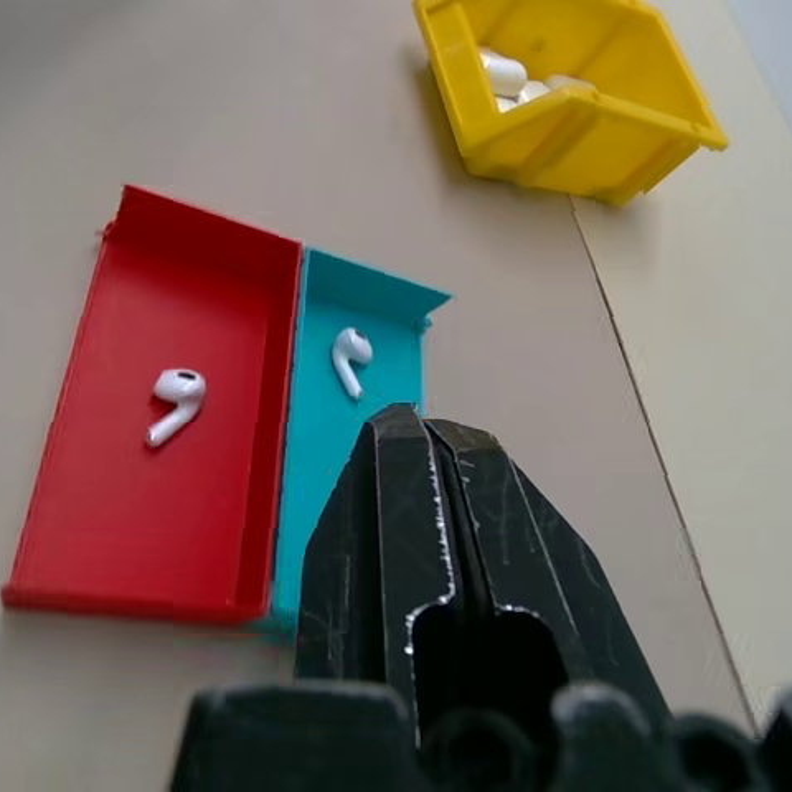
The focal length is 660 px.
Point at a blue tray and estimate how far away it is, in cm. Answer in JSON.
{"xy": [342, 292], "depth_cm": 28.9}
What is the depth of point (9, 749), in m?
0.179
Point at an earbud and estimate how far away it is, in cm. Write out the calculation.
Position in the image: (180, 386)
Endpoints: (172, 434), (183, 369)
Span in the image = sqrt((183 - 172)^2 + (434 - 369)^2) = 66 px
Actual span ≈ 2.5 cm
Distance = focal length * actual span / span in the image = 660 * 2.5 / 66 = 25.0 cm
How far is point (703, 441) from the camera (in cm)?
39.4
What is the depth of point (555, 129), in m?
0.354
